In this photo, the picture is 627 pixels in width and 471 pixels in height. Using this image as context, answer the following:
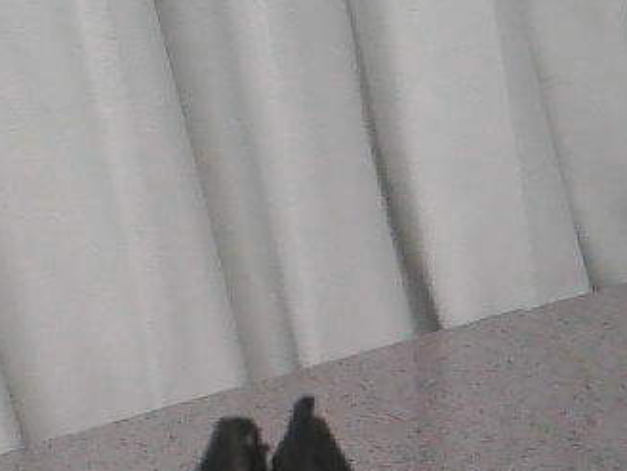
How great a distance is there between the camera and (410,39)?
2.176 ft

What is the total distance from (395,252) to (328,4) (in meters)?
0.191

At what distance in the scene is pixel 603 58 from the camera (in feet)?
2.465

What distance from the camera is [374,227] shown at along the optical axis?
687 millimetres

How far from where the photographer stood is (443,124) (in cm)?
67.9

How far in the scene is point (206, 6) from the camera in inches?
24.35

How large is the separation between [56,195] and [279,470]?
54.7 cm

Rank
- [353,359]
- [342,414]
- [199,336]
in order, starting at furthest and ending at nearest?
1. [353,359]
2. [199,336]
3. [342,414]

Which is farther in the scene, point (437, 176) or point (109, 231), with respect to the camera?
point (437, 176)

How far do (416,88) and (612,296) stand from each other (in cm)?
22.6

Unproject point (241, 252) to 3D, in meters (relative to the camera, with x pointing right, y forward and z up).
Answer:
(-0.052, 0.667, -0.012)

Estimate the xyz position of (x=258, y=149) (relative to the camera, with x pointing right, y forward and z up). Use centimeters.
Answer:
(-3.8, 63.7, 5.8)

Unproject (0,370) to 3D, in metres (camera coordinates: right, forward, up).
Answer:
(-0.207, 0.618, -0.090)

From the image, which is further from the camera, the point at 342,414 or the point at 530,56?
the point at 530,56

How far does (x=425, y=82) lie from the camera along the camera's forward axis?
0.671 m

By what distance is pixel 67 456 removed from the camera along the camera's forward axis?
23.40 inches

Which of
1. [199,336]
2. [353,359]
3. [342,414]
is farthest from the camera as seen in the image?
[353,359]

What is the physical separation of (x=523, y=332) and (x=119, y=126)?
325 mm

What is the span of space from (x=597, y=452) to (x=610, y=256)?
30.9cm

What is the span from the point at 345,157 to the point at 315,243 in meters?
0.065

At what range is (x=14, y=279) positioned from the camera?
2.049 feet

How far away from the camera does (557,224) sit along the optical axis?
0.728 meters
